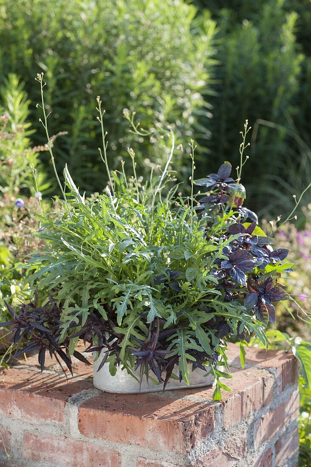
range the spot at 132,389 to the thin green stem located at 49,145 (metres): 0.52
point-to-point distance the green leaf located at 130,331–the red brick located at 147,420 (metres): 0.17
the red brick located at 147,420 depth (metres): 1.51
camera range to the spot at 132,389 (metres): 1.64
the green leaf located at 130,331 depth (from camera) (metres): 1.54
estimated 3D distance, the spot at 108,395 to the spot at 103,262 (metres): 0.27
